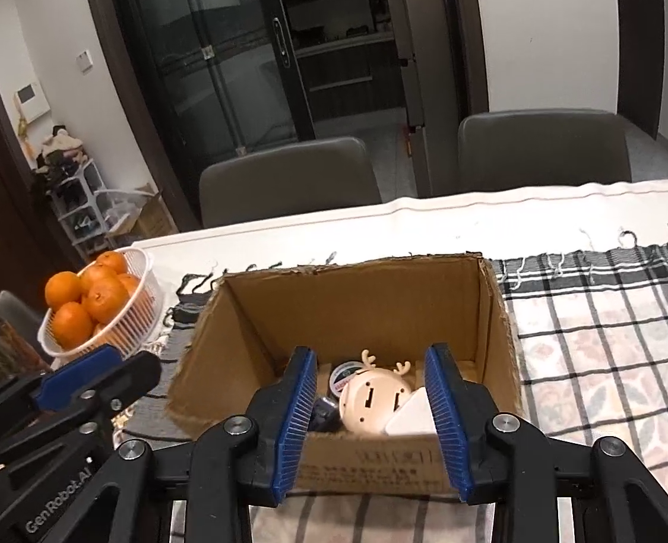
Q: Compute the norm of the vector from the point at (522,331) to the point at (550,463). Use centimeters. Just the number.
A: 35.0
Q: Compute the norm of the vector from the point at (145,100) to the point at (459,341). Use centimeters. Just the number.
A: 175.1
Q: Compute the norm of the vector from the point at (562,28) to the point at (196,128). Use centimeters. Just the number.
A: 161.7
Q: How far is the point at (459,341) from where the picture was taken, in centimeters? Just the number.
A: 33.3
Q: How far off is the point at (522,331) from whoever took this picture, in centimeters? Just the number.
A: 36.7
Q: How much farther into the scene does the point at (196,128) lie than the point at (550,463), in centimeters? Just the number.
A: 149.5
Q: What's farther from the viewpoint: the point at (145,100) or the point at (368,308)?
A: point at (145,100)
